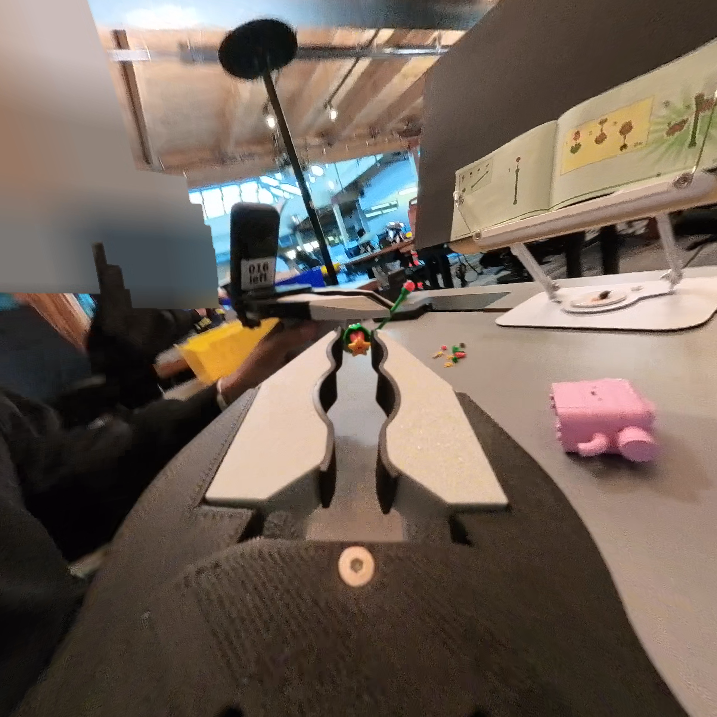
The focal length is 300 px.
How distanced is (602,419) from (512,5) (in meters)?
0.509

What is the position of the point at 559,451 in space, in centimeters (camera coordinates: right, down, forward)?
(14.3, 6.6, 21.3)

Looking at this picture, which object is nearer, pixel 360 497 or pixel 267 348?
pixel 360 497

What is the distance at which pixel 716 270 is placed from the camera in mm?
401

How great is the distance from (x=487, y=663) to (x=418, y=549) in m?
0.016

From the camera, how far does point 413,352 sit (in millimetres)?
479

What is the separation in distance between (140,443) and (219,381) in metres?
0.113

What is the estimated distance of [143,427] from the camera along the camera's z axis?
1.117 feet

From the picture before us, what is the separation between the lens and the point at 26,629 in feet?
0.566

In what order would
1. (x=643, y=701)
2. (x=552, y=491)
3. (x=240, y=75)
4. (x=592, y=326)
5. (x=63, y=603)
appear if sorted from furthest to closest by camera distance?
(x=240, y=75) → (x=592, y=326) → (x=63, y=603) → (x=552, y=491) → (x=643, y=701)

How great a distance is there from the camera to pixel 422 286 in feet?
11.541

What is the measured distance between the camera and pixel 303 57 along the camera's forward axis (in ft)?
11.152

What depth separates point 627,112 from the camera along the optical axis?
285 millimetres

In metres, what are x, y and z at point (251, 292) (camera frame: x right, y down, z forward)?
(-0.108, -0.066, 0.305)

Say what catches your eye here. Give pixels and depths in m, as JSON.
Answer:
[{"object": "pink lego block", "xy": [601, 421], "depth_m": 0.188}, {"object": "open instruction booklet", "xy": [582, 155], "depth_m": 0.313}, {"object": "white stand", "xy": [605, 302], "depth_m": 0.390}, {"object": "yellow bin", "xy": [221, 349], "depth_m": 0.633}]

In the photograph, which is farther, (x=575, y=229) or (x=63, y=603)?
(x=575, y=229)

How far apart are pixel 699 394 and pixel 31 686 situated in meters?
0.451

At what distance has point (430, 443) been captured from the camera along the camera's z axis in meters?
0.077
